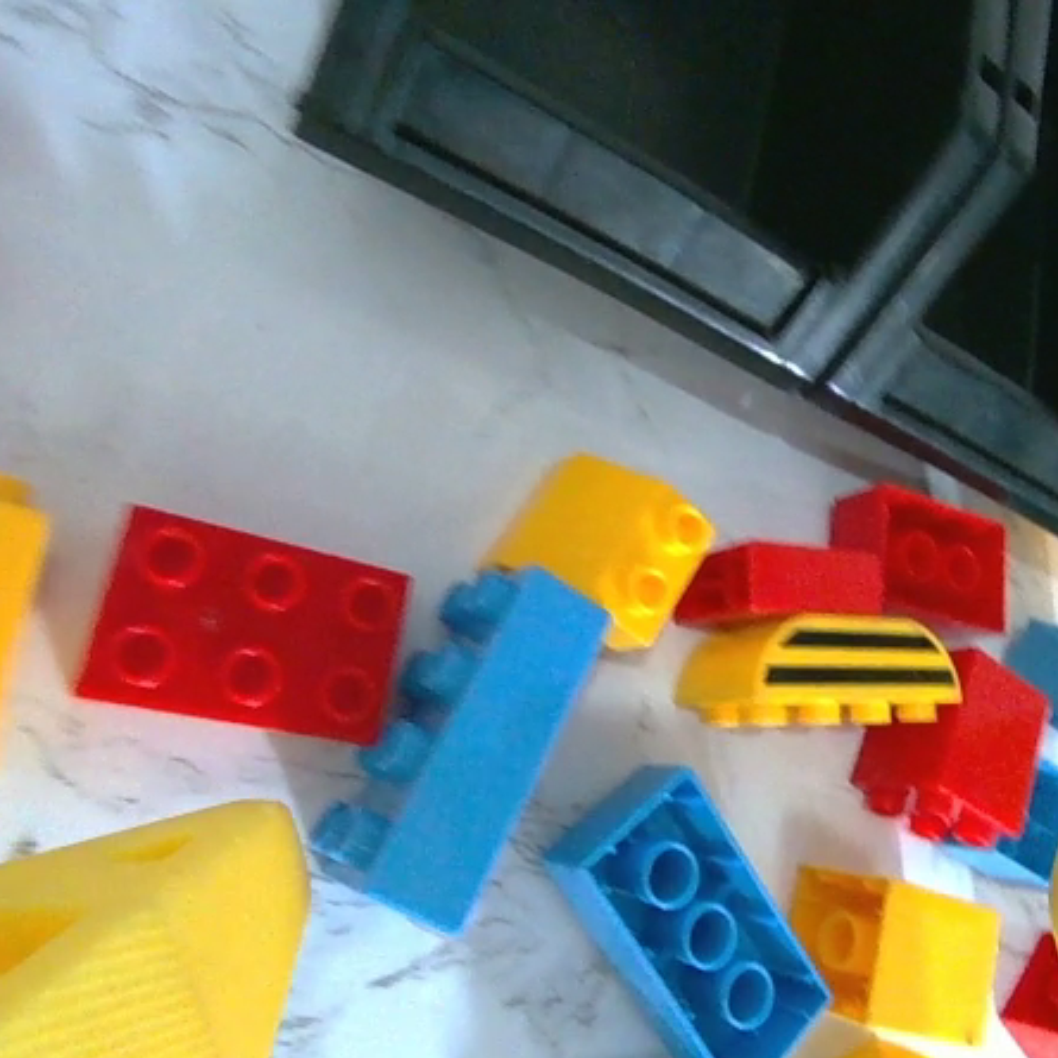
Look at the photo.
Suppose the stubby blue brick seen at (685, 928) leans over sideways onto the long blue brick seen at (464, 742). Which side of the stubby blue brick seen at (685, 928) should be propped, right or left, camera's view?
left
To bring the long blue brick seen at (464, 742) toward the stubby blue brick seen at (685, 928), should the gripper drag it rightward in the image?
yes
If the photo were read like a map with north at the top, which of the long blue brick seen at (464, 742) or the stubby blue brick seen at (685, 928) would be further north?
the long blue brick
